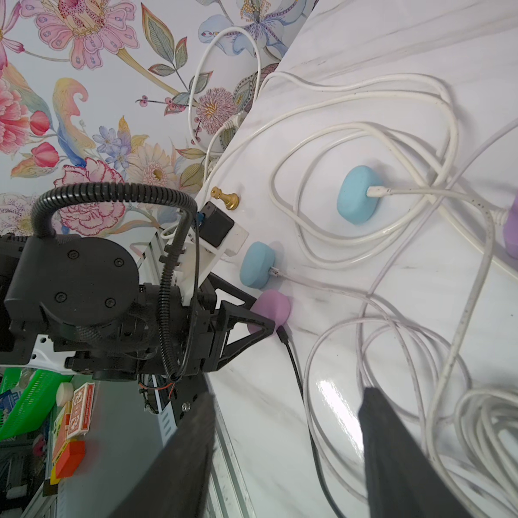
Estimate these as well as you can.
- Teleop check — nudging the hand 100 millimeters forward, would it still be short of the pink case located at column 272, row 304? Write 1 for yes and 0 for no.
- 1
- how far sideways is the pink case located at column 272, row 304 from the tool tip
- Left by 9 millimeters.
